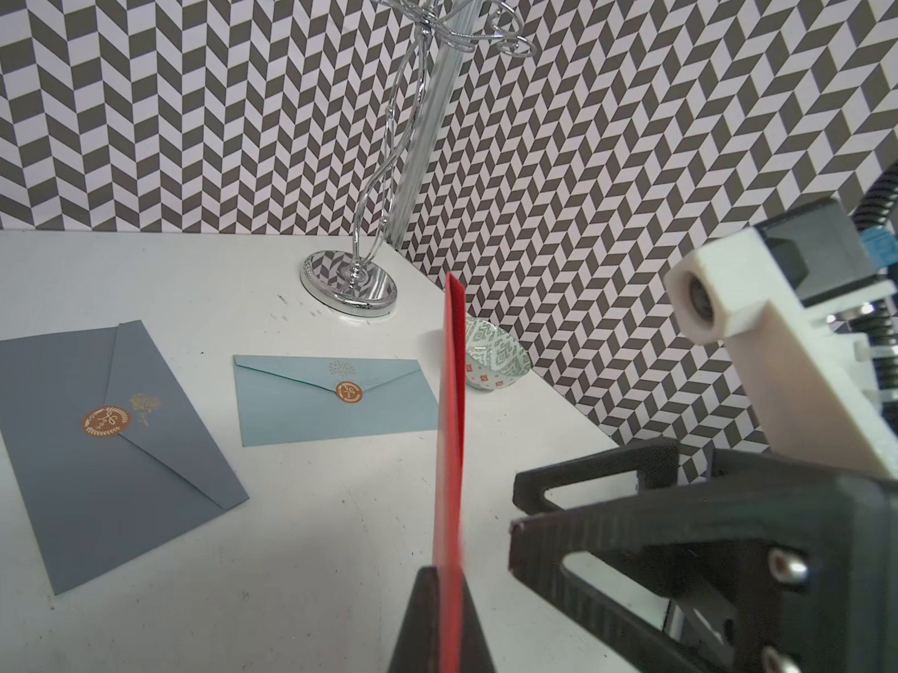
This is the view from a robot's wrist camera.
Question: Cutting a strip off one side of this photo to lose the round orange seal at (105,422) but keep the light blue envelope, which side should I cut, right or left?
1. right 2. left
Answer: 2

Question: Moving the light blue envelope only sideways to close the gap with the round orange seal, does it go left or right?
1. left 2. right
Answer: 1

